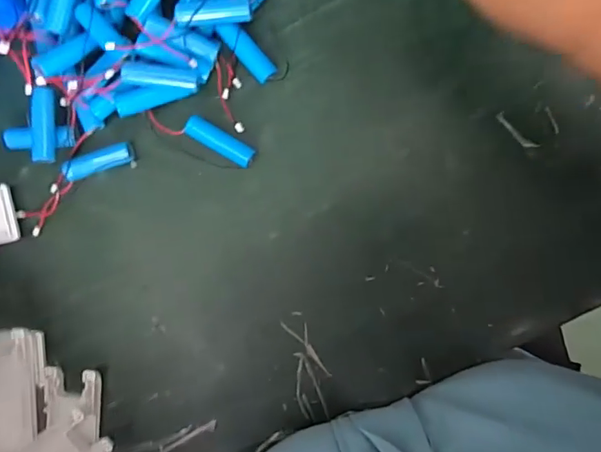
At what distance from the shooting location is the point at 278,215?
34.2 centimetres

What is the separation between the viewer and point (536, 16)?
216 mm

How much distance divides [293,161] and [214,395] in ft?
0.596

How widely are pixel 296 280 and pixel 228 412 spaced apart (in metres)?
0.111

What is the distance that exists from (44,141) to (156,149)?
2.86 inches

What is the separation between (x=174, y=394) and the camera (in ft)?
1.159

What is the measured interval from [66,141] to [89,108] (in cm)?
3.4

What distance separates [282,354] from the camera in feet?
1.130

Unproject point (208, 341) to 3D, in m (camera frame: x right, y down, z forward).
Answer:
(-0.068, 0.085, 0.351)

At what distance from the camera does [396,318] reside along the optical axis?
1.103 feet

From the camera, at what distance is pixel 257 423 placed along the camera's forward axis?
349 mm

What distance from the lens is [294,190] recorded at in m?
0.339

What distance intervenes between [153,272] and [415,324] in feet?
0.630

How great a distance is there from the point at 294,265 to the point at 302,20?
171 millimetres

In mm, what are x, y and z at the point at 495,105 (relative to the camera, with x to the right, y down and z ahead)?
(132, -81, 322)

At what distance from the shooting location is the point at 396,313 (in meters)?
0.336

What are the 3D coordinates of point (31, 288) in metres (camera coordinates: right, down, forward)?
(-0.200, 0.047, 0.355)

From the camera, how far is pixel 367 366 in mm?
340
